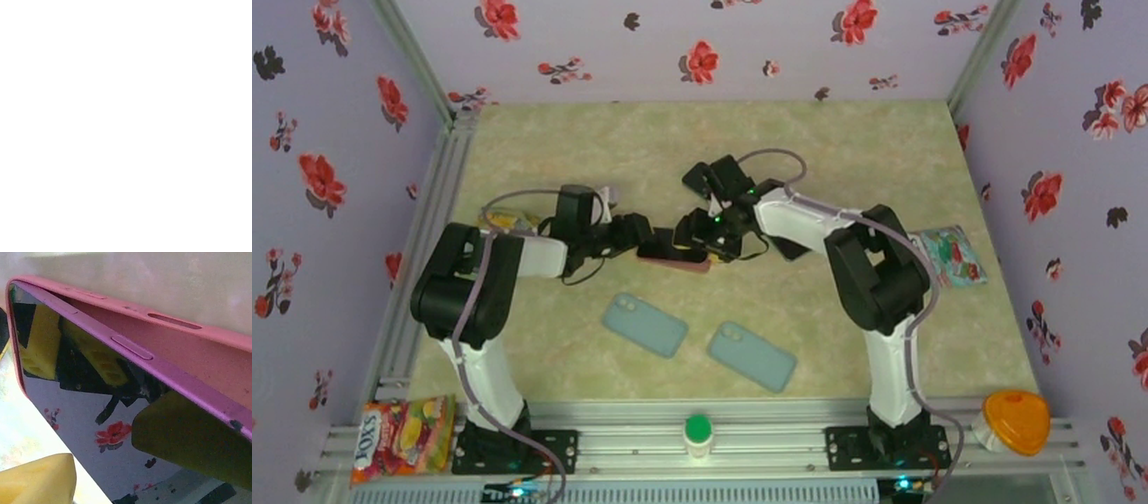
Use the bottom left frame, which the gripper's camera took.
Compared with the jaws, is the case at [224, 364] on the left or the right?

right

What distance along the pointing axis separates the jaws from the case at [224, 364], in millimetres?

16

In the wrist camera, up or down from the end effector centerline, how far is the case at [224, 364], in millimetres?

up 30

